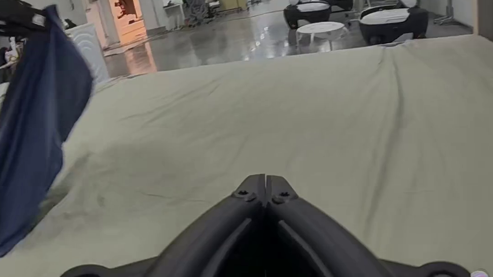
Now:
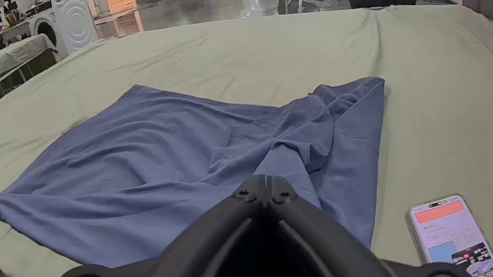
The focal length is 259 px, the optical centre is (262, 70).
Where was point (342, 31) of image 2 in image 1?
[359, 75]
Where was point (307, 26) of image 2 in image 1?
[323, 71]
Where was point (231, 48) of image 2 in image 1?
[245, 98]
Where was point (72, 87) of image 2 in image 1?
[81, 136]
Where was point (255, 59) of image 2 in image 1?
[270, 112]
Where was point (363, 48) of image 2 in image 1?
[382, 97]
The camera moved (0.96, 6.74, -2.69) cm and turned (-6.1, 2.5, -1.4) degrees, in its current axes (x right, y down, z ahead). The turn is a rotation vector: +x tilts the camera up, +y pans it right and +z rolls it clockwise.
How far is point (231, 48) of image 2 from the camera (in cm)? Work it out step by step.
Same point in image 1: (245, 98)
Lens distortion: small
Without the rotation = (245, 98) rotated by (6.1, -2.5, 1.4) degrees = (233, 70)
Parallax in y = 70 - 48 = 22 px
Pixels from centre = 70 - 70 = 0 px
Depth = (focal length * move down - pixels from centre * move ahead) / parallax = (259 * 6.74 - 0 * (-2.69)) / 22 = (1745.66 - 0) / 22 = 1745.66 / 22 = 79.3 cm
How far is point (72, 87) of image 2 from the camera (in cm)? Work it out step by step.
Same point in image 1: (81, 136)
Lens distortion: too large to triangulate
Depth by eye: about 68.9 cm
